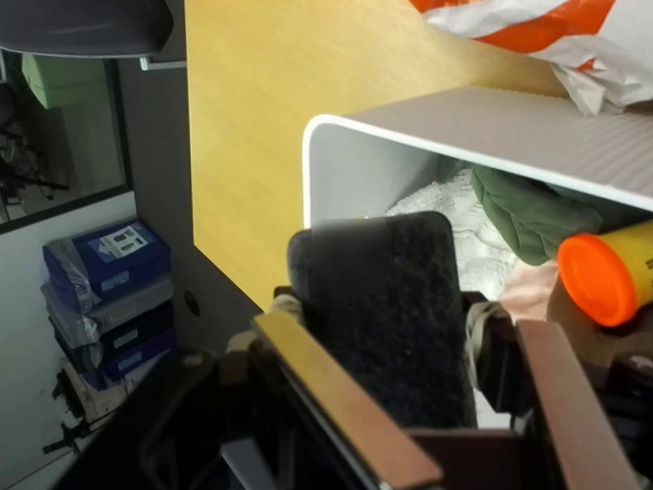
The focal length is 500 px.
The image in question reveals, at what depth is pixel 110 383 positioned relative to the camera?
3.939 meters

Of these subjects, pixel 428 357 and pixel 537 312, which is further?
pixel 537 312

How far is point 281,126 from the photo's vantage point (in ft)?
1.986

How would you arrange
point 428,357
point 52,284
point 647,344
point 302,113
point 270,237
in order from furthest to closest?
point 52,284 → point 270,237 → point 302,113 → point 647,344 → point 428,357

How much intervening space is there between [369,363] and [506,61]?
31.7 cm

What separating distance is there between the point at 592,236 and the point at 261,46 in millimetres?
433

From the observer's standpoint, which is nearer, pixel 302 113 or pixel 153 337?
pixel 302 113

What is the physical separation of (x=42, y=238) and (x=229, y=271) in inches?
125.98

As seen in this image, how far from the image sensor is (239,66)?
0.623m

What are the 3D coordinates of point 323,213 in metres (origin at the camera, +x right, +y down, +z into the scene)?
(-0.003, -0.023, 0.366)

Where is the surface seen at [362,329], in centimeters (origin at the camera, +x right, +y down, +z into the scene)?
(1.0, 2.5, 15.2)

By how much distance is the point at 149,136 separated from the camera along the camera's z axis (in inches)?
123.39

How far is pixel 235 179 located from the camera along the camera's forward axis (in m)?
0.727

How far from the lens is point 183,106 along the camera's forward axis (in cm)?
266.9

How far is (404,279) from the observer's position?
0.153 metres

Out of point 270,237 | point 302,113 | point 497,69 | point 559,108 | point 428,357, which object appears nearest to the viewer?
point 428,357

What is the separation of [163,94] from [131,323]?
1878 millimetres

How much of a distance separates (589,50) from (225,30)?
45.7cm

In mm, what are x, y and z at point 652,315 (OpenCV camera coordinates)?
(174, 38, 285)

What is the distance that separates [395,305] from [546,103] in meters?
0.262

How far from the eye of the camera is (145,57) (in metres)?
0.796

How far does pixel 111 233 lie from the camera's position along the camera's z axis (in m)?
3.669

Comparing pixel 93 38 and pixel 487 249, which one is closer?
pixel 487 249
